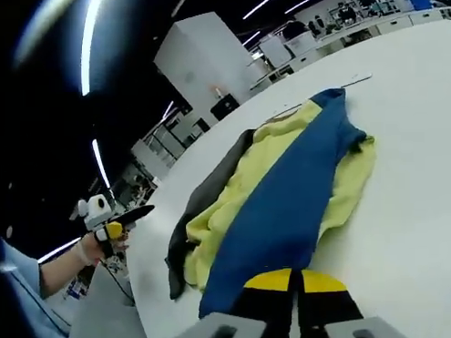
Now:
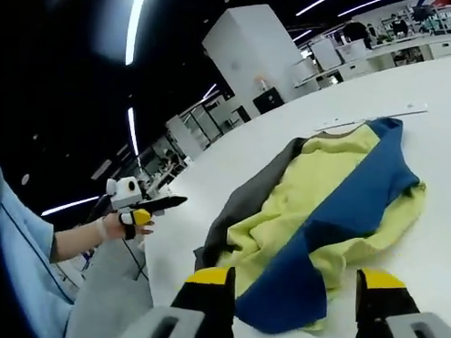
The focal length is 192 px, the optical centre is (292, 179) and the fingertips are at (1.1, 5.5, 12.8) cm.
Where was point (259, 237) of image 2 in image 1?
[212, 225]
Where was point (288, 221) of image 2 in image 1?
[237, 202]
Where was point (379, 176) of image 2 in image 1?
[323, 139]
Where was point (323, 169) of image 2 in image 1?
[272, 150]
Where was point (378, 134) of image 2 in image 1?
[321, 105]
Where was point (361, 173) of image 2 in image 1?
[303, 141]
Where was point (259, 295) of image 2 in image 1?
[215, 284]
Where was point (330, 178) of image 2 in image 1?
[278, 156]
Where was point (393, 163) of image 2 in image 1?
[337, 126]
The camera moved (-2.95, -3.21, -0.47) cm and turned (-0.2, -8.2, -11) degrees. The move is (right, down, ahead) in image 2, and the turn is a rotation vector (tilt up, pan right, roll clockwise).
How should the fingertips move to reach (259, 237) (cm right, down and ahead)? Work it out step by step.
In image 1: (212, 225)
Lens distortion: small
Corrected for the turn = (212, 225) rotated by (0.2, 8.2, 11) degrees = (236, 209)
Parallax in y = 209 - 237 = -28 px
Pixels from centre = 209 - 179 = 30 px
Depth = (focal length · move down - pixels from centre · move ahead) / parallax = (192 · (-3.21) - 30 · (-0.47)) / (-28) = (-616.32 - (-14.1)) / (-28) = -602.22 / (-28) = 21.5 cm
Right of the camera ≈ -3.9 cm
Down from the camera ≈ 6.8 cm
From the fingertips = (right, down, depth) - fingertips = (-3.9, 6.8, 21.5) - (1.1, 5.5, 12.8) = (-5.0, 1.3, 8.7) cm
If I closed now, would that point be between the fingertips? no
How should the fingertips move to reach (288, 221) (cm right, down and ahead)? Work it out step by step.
In image 1: (237, 202)
Lens distortion: small
Corrected for the turn = (237, 202) rotated by (0.2, 8.2, 11) degrees = (262, 193)
Parallax in y = 193 - 221 = -28 px
Pixels from centre = 193 - 179 = 14 px
Depth = (focal length · move down - pixels from centre · move ahead) / parallax = (192 · (-3.21) - 14 · (-0.47)) / (-28) = (-616.32 - (-6.58)) / (-28) = -609.74 / (-28) = 21.8 cm
Right of the camera = (x - centre x) · depth / focal length = (288 - 292) · 21.8 / 192 = -0.5 cm
Down from the camera = (y - centre y) · depth / focal length = (221 - 179) · 21.8 / 192 = 4.8 cm
From the fingertips = (right, down, depth) - fingertips = (-0.5, 4.8, 21.8) - (1.1, 5.5, 12.8) = (-1.6, -0.7, 9.0) cm
If I closed now, would that point be between the fingertips? no
